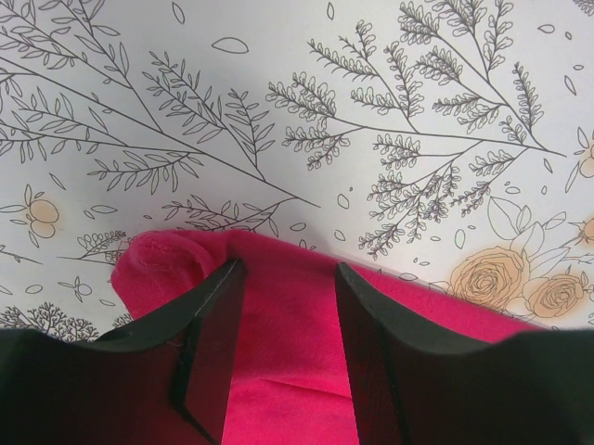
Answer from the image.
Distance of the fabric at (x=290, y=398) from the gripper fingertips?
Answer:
69 millimeters
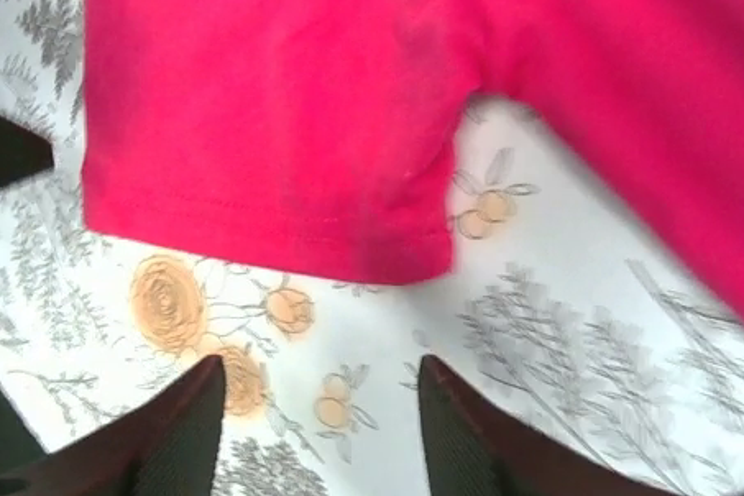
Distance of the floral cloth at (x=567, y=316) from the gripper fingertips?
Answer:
79 millimeters
